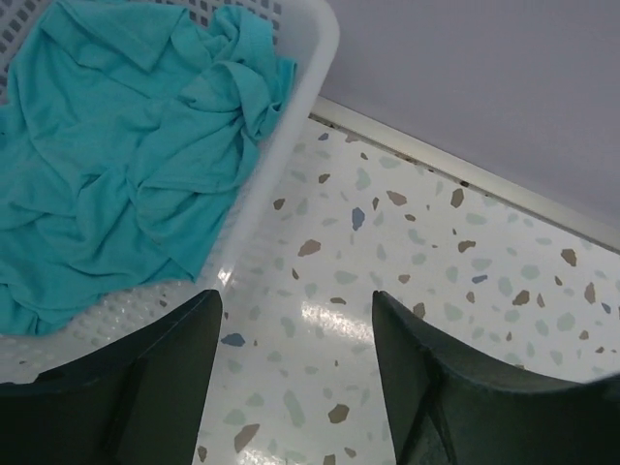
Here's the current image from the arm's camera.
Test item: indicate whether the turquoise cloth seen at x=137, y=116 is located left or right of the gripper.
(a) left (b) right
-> a
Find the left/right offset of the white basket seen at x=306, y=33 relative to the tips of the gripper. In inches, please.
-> Right: 0.1 in
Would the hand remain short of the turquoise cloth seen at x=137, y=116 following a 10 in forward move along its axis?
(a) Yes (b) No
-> b
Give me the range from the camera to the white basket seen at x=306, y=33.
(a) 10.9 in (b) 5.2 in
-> a
